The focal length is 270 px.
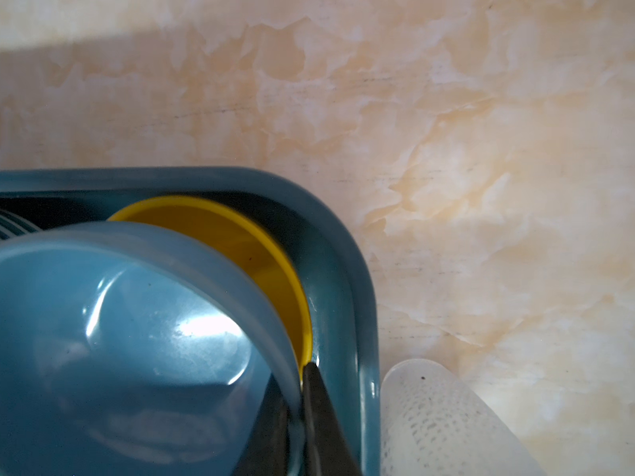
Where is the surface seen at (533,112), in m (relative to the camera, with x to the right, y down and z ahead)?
(0.111, -0.061, 0.146)

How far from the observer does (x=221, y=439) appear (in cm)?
11.1

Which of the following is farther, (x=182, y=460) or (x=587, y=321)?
(x=587, y=321)

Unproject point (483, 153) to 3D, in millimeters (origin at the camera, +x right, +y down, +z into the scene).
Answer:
(89, -43, 151)

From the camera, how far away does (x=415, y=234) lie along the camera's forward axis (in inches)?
6.39

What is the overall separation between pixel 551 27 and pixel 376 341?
166mm

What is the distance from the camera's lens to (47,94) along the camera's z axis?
15.4 centimetres

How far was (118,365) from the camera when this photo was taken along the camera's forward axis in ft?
0.360

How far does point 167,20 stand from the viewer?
14.3 centimetres

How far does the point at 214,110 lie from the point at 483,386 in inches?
9.02

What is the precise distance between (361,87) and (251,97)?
63mm

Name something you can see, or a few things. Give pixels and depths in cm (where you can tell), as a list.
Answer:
- yellow bowl (254, 247)
- blue bowl (89, 350): 10.5 cm

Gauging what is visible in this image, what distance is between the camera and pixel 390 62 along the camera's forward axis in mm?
143

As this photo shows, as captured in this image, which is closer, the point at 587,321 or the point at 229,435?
the point at 229,435

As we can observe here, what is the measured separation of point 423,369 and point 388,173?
0.361 ft

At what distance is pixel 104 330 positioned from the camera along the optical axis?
106mm

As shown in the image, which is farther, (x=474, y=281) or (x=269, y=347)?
(x=474, y=281)

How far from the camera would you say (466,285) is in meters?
0.167
